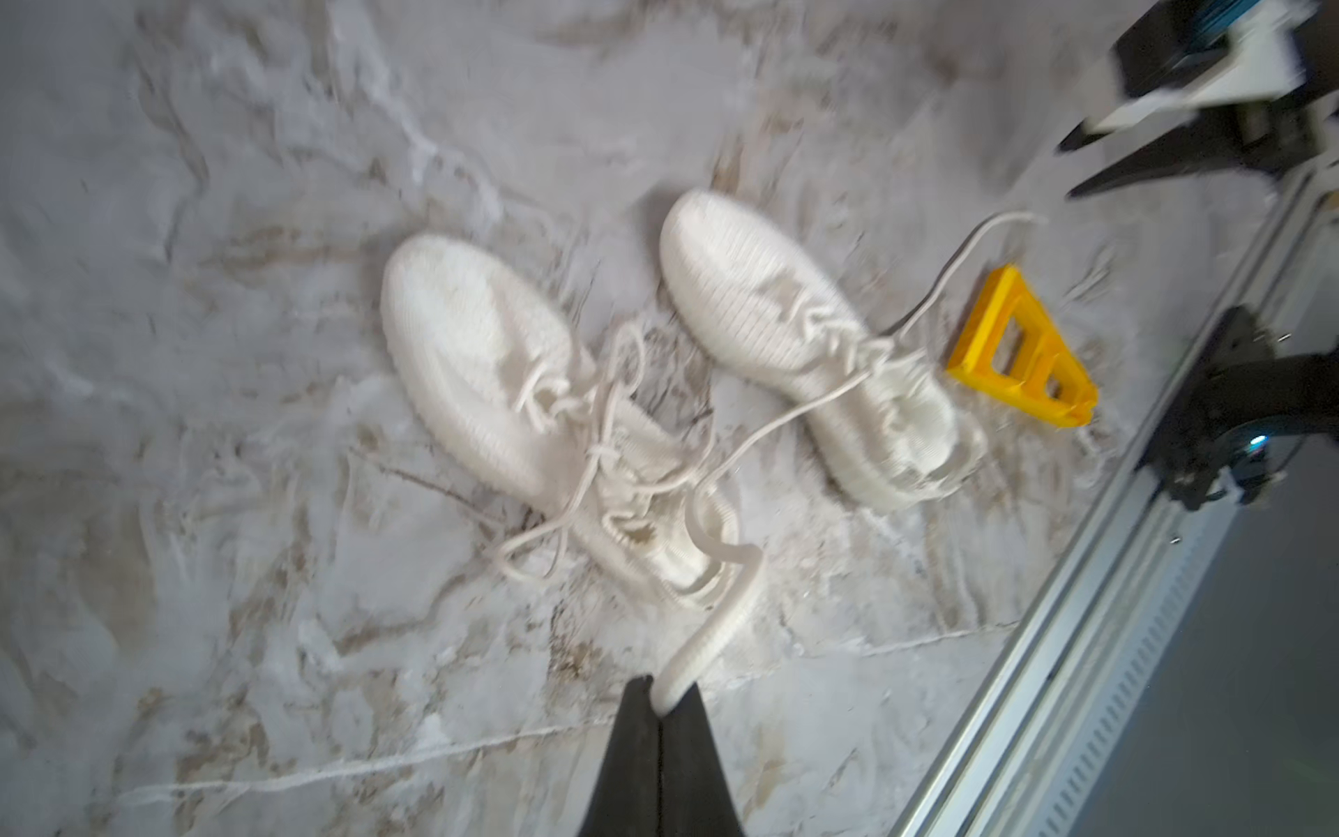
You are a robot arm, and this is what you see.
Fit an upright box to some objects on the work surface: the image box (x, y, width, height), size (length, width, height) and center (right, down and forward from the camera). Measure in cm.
1. white shoe: [660, 190, 325, 321], [23.1, 8.3, 7.2], [8.9, -4.0, 29.9] cm

